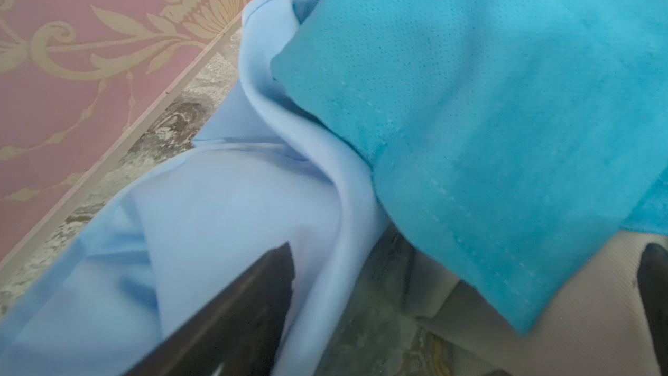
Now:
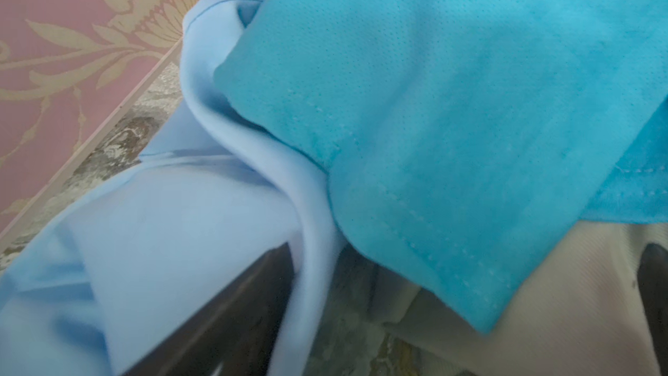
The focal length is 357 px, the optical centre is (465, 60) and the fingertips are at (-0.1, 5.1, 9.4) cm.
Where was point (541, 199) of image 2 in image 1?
[584, 205]
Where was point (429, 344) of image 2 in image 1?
[463, 341]
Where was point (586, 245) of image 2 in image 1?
[626, 254]
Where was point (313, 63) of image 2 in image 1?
[368, 59]
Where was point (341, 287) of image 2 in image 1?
[375, 279]
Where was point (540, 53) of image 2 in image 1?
[589, 61]
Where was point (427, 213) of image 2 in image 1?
[474, 210]
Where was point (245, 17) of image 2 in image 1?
[300, 12]
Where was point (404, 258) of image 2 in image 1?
[450, 252]
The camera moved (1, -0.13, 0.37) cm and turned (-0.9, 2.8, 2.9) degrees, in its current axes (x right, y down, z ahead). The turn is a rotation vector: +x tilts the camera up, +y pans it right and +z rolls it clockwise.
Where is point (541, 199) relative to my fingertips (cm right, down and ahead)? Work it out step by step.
Same point in image 1: (584, 205)
Lens distortion: small
With the camera's turn undone = (584, 205) rotated by (0.9, -2.8, -2.9) degrees = (571, 191)
Shift in x = 571 − 541 = 30 px
Pixels from centre = 571 − 465 = 106 px
Depth = (focal length × move right − pixels from centre × move ahead) / shift = (357 × 1 − 106 × 0.37) / 30 = (357 − 39.22) / 30 = 317.78 / 30 = 10.6 cm
Right of the camera ≈ 2.3 cm
Down from the camera ≈ 3.9 cm
From the fingertips = (right, down, depth) − fingertips = (2.3, 3.9, 10.6) − (-0.1, 5.1, 9.4) = (2.4, -1.2, 1.2) cm
Between the fingers? no
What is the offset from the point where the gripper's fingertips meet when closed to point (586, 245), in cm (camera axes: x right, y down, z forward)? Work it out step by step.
Same point in image 1: (626, 254)
Lens distortion: small
With the camera's turn undone = (626, 254) rotated by (0.9, -2.8, -2.9) degrees = (613, 235)
Shift in x = 613 − 586 = 27 px
Pixels from centre = 613 − 465 = 148 px
Depth = (focal length × move right − pixels from centre × move ahead) / shift = (357 × 1 − 148 × 0.37) / 27 = (357 − 54.76) / 27 = 302.24 / 27 = 11.2 cm
Right of the camera ≈ 3.8 cm
Down from the camera ≈ 5.4 cm
From the fingertips = (right, down, depth) − fingertips = (3.8, 5.4, 11.2) − (-0.1, 5.1, 9.4) = (3.9, 0.3, 1.8) cm
Between the fingers? maybe
